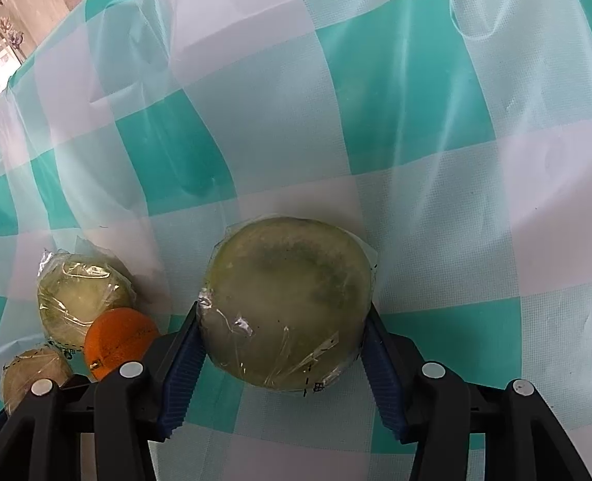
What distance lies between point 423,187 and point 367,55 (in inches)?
2.02

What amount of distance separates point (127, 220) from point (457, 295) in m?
0.167

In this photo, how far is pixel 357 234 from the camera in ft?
0.395

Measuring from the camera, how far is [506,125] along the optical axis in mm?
88

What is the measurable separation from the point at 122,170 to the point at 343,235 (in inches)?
4.68

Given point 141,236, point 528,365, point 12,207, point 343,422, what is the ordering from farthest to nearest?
1. point 12,207
2. point 141,236
3. point 343,422
4. point 528,365

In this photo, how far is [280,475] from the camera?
0.338 feet

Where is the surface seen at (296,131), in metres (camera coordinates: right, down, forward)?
(0.000, -0.042, 0.117)

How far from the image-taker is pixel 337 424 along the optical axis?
0.110 m

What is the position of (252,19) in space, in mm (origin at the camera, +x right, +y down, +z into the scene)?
(-15, -82, 98)

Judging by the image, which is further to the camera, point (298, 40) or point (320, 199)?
point (320, 199)

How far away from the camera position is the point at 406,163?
10.6 cm

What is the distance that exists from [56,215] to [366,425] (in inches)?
8.71

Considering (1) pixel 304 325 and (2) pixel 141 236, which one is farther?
(2) pixel 141 236

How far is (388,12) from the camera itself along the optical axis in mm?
88

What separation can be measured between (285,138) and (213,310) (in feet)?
0.228

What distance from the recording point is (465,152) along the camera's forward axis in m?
0.097

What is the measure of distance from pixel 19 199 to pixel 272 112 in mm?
227

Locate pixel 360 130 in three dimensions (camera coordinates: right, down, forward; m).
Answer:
(0.023, -0.039, 0.108)

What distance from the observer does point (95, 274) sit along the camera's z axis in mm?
140

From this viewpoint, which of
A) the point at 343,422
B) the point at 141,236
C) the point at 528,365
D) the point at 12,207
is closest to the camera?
the point at 528,365

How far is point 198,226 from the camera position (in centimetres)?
15.3

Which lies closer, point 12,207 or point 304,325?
point 304,325
